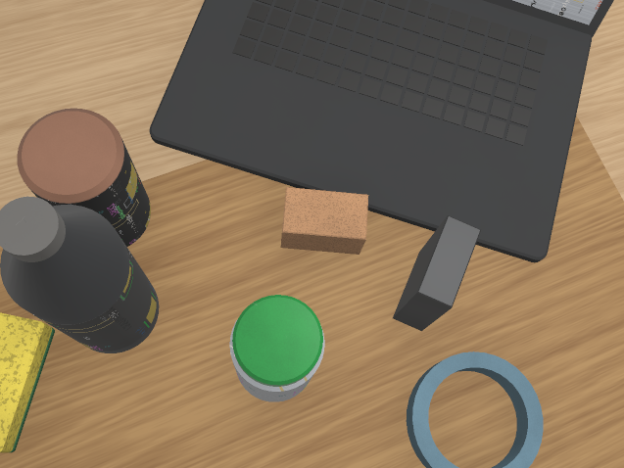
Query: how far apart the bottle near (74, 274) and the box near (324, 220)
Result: 8.2 in
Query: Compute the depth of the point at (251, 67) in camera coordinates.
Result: 23.8 in
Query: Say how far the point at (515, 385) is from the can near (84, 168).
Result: 13.6 in
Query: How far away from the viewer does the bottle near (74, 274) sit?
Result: 14.9 in
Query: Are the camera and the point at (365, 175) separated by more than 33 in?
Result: no
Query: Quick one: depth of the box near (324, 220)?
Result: 21.0 in
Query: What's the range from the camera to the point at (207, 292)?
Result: 21.9 in
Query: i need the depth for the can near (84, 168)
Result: 17.8 in
